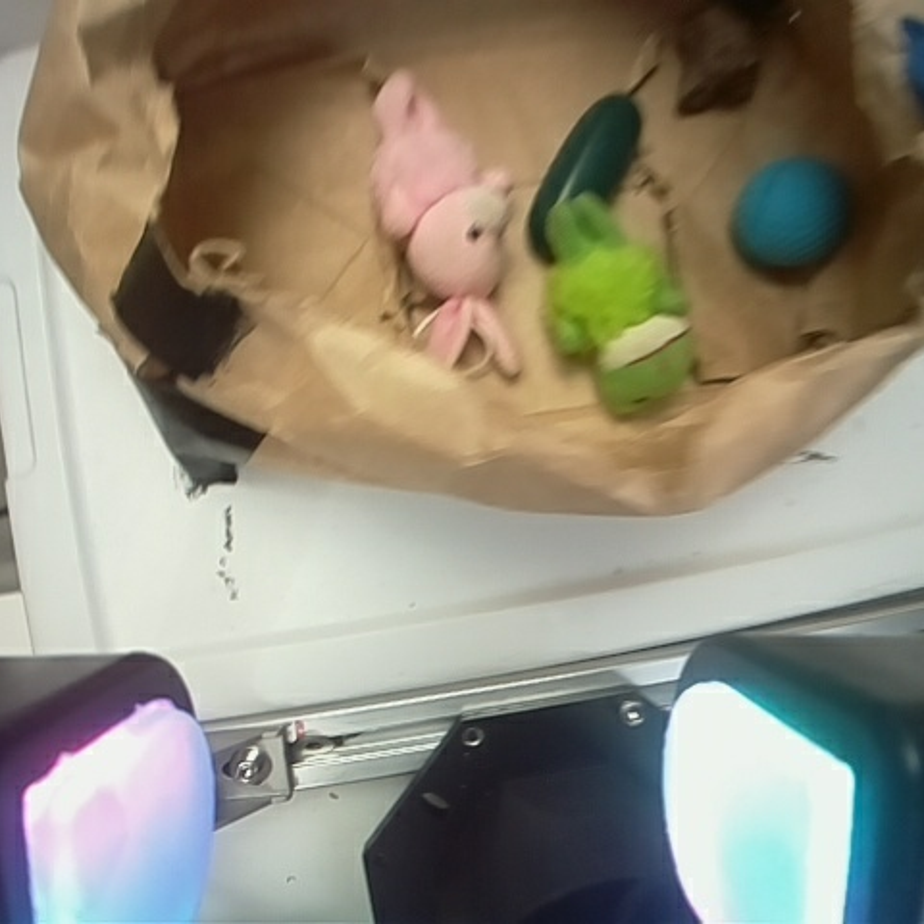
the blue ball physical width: 0.041 m
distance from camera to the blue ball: 0.221 m
